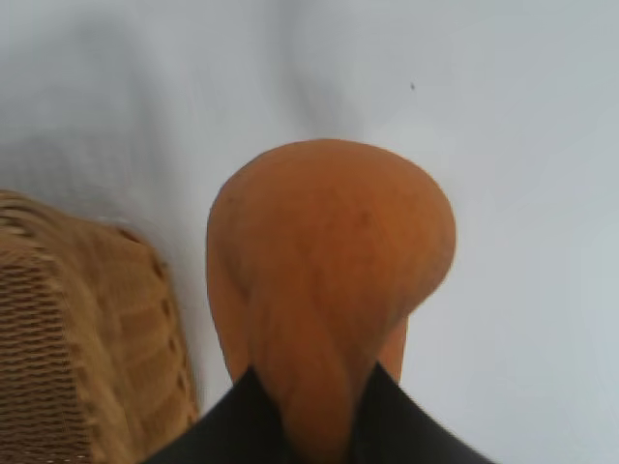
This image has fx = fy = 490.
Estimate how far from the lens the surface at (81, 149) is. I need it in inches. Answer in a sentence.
From where the picture was taken, the surface at (81, 149) is about 11.3 inches away.

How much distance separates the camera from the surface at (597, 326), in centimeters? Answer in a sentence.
The range from the camera to the surface at (597, 326) is 21.4 centimeters.

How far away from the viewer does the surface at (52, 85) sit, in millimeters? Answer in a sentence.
The surface at (52, 85) lies at roughly 288 millimeters from the camera.

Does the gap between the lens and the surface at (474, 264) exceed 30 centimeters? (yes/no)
No.

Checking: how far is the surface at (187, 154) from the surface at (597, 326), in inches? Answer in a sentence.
The direct distance between the surface at (187, 154) and the surface at (597, 326) works out to 8.3 inches.

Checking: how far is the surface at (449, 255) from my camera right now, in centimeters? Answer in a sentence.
The distance from the camera to the surface at (449, 255) is 22.9 centimeters.

